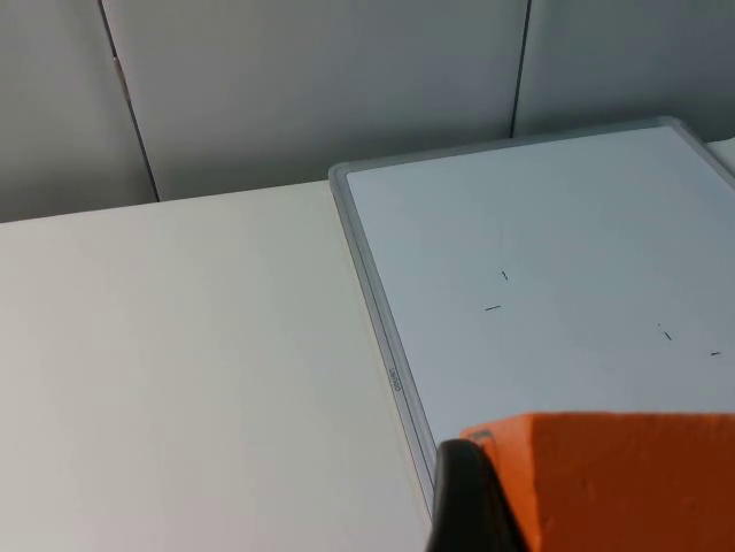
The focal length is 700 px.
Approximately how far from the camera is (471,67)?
28.62 inches

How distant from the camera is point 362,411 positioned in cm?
52.1

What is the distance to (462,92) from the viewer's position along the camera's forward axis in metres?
0.745

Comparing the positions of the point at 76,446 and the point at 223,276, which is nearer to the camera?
the point at 76,446

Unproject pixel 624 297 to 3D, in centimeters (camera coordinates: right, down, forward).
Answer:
(21.0, 0.7, 58.8)

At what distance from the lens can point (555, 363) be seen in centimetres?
54.0

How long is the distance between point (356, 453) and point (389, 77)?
1.318 ft

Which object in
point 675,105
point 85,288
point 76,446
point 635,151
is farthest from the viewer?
point 675,105

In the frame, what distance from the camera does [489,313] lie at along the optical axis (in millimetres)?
580

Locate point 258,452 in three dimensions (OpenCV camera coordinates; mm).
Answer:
(-79, 115, 499)

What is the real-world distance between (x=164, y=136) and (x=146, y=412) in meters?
0.321

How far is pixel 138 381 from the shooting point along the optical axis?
1.801ft

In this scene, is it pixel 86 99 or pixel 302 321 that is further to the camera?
pixel 86 99

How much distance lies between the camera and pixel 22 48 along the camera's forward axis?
639mm

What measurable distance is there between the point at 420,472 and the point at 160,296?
0.932 feet

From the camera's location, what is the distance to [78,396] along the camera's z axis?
540 millimetres

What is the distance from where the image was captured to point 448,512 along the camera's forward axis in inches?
3.48

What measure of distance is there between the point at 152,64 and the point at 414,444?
43.7cm

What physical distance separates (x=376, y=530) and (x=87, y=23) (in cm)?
50.2

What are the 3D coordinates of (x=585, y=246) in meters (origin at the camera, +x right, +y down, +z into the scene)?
(0.192, -0.038, 0.637)

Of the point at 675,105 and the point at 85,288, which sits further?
the point at 675,105

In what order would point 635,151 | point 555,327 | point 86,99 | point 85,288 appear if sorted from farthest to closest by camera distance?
point 635,151, point 86,99, point 85,288, point 555,327

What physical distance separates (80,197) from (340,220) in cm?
29.0
